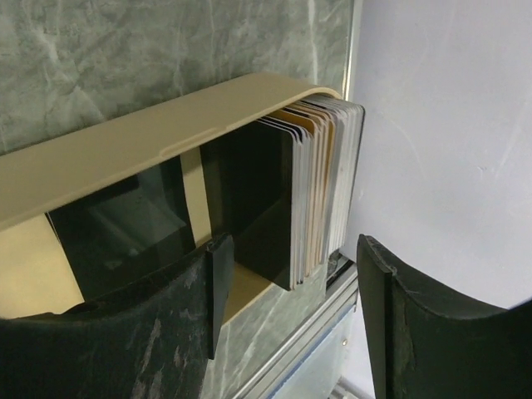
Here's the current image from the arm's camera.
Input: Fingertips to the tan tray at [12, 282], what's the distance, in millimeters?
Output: 102
